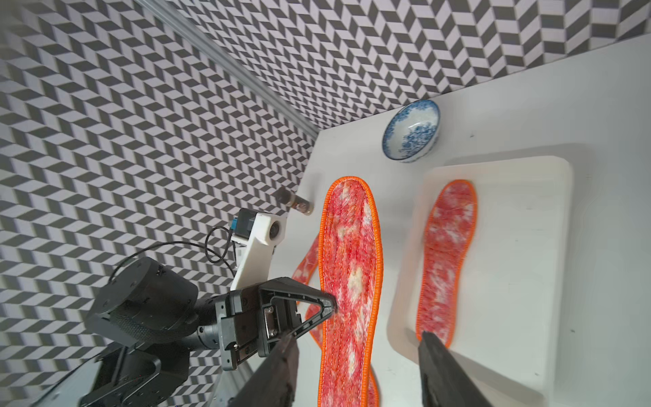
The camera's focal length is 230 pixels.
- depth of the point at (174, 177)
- I'd estimate 0.576 m.
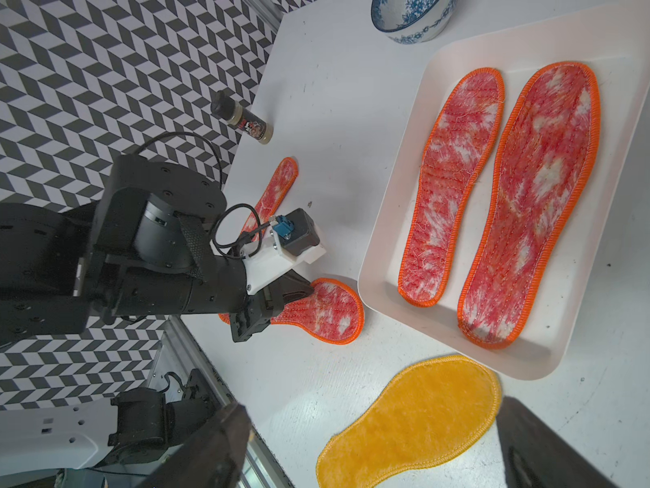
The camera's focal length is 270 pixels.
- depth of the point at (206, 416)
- I'd estimate 0.460 m.
